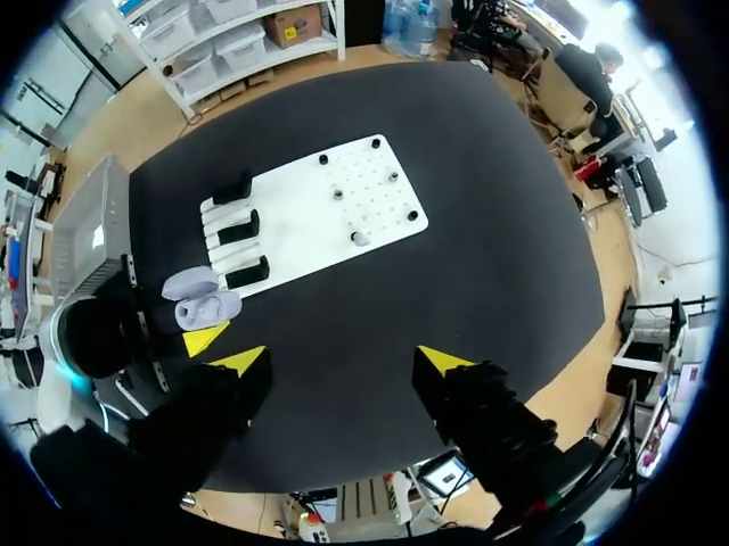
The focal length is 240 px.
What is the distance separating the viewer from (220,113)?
1.197 meters

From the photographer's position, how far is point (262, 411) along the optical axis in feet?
0.910

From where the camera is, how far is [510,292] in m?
0.299

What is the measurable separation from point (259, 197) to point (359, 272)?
17.2 centimetres

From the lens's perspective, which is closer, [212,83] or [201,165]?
[201,165]

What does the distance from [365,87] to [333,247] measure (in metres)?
0.302

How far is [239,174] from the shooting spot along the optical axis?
0.321 m

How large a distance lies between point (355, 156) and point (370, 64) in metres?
1.556

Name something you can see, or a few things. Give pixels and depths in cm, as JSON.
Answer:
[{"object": "case", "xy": [202, 303], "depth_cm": 14.3}]

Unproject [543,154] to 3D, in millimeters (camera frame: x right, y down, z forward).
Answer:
(400, -231, 337)

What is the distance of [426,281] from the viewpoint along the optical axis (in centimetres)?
30.1

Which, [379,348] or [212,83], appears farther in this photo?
[212,83]

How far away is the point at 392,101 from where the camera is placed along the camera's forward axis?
33.8 centimetres

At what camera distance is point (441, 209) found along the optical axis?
31.3 cm

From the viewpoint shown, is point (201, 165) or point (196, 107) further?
point (196, 107)

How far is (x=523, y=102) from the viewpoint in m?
1.025

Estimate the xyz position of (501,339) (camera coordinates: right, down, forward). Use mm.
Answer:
(221, 108, 290)

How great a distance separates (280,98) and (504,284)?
0.479 meters
